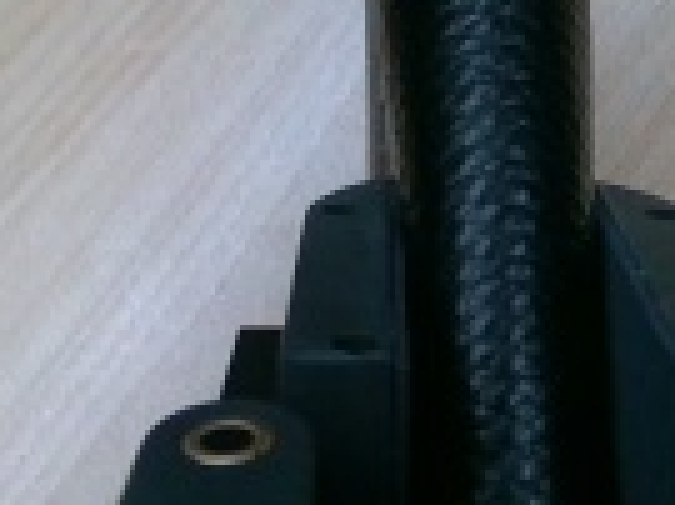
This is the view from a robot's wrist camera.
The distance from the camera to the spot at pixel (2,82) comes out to 21 centimetres.
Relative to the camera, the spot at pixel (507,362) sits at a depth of 9 centimetres.
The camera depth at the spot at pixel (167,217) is 20 centimetres.
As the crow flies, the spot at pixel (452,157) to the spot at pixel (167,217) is 11 centimetres.
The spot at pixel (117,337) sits 19 centimetres from the camera.
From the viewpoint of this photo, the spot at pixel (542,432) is 9 centimetres away.
